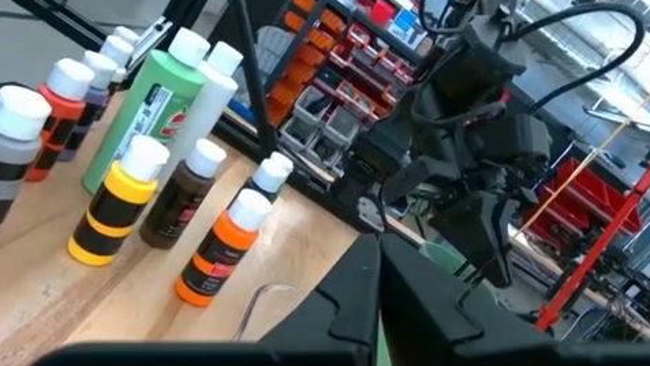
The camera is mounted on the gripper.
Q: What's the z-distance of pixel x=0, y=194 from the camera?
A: 0.269 meters.
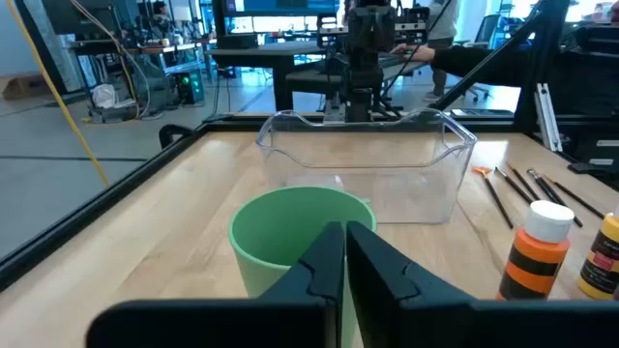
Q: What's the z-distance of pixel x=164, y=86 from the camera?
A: 4.359 meters.
